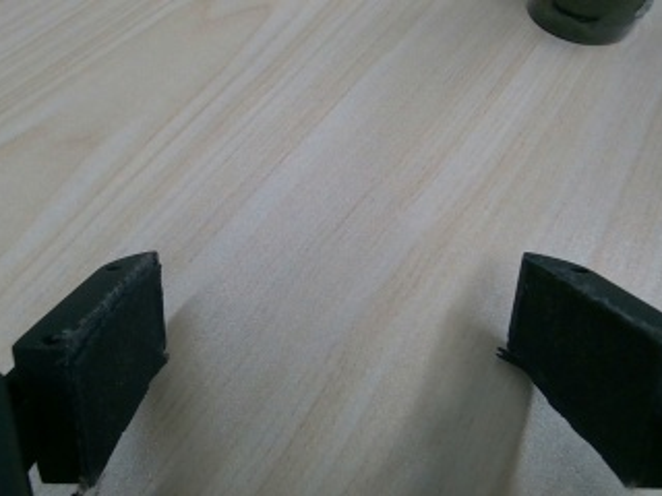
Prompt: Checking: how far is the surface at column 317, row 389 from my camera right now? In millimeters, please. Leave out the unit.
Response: 100

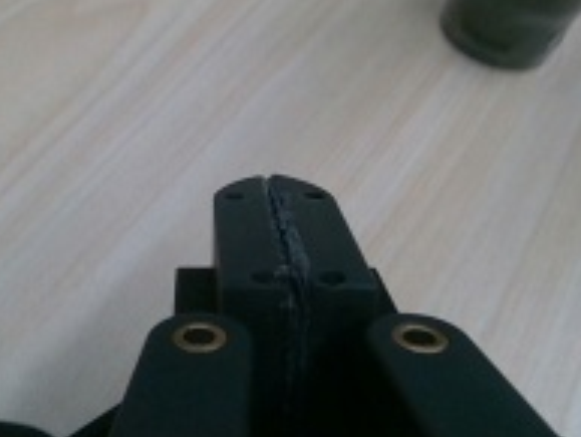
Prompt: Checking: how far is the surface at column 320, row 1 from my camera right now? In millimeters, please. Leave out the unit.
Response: 213

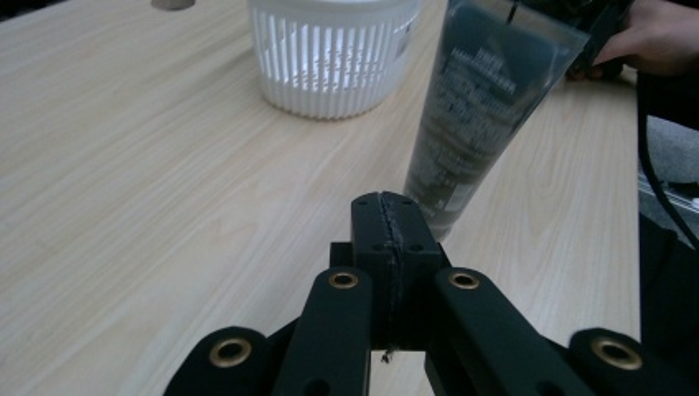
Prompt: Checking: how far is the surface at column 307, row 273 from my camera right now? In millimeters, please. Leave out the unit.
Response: 215

